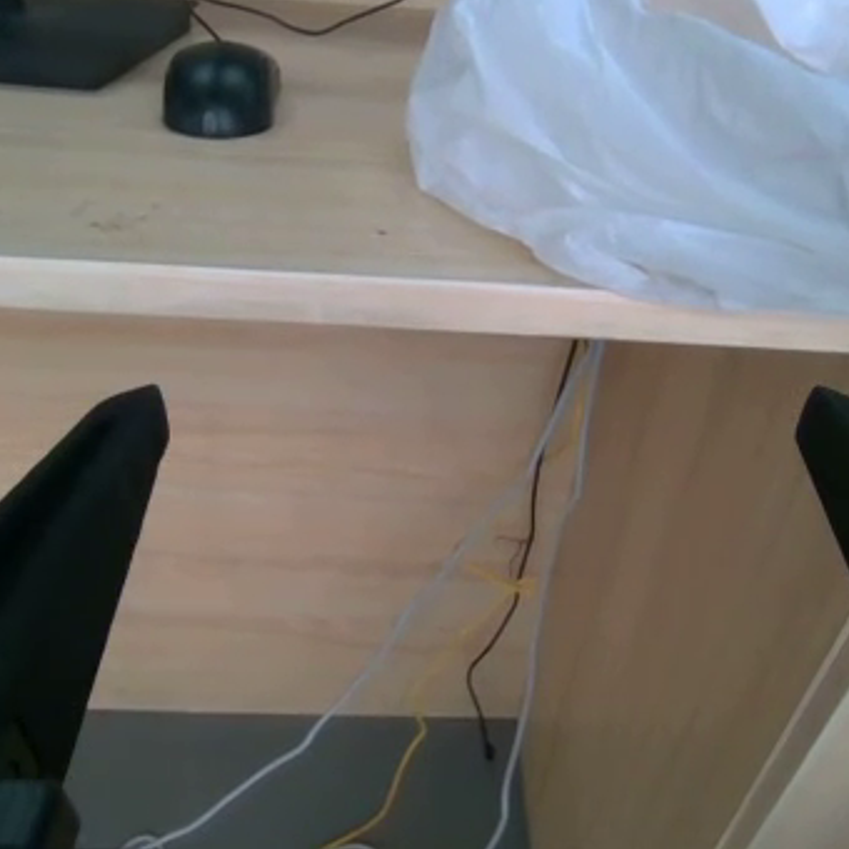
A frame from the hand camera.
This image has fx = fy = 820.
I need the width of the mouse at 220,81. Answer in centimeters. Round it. roughly 5 centimeters
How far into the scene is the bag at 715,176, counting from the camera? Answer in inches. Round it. roughly 9 inches
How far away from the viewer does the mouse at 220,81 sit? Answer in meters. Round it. roughly 0.37 meters
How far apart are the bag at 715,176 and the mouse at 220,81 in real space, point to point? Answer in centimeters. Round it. roughly 23 centimeters
